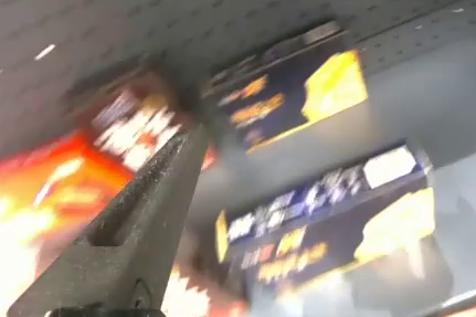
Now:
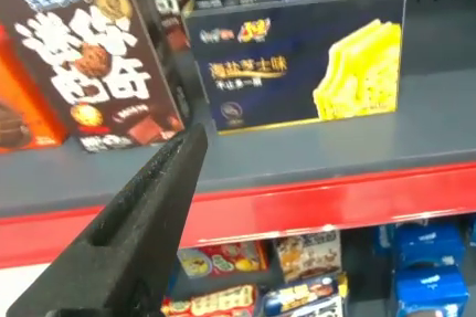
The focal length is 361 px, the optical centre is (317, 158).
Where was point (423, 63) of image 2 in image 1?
[443, 153]
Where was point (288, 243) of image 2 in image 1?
hidden
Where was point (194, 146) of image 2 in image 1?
on the gripper
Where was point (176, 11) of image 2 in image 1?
hidden
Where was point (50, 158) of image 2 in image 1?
out of view
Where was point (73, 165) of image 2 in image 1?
out of view
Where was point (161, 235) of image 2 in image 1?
on the gripper
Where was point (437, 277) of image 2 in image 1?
out of view
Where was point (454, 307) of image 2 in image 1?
out of view
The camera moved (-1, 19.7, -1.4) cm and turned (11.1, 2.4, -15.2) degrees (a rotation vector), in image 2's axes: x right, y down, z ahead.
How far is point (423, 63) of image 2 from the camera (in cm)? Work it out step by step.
Match in image 1: (443, 153)
Lens distortion: small
Without the rotation = (443, 153) rotated by (-11.1, -2.4, 15.2) degrees = (417, 254)
Disparity in y = 254 - 63 = 191 px
Pixels from centre = 254 - 158 = 96 px
Depth = (focal length × move down - pixels from centre × move ahead) / disparity = (361 × 19.7 - 96 × (-1.4)) / 191 = (7111.7 - (-134.4)) / 191 = 7246.1 / 191 = 37.9 cm
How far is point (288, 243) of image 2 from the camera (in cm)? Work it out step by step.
Match in image 1: hidden, so can't triangulate
Estimated depth ≈ 56.9 cm
